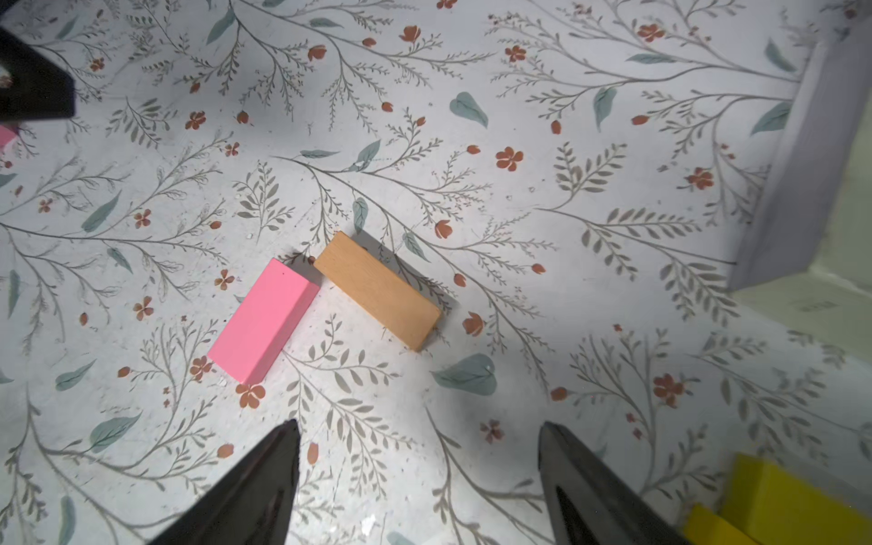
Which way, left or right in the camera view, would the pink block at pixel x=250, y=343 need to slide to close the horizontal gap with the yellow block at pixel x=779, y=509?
Right
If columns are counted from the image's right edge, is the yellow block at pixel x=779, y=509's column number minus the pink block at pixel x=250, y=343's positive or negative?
Negative
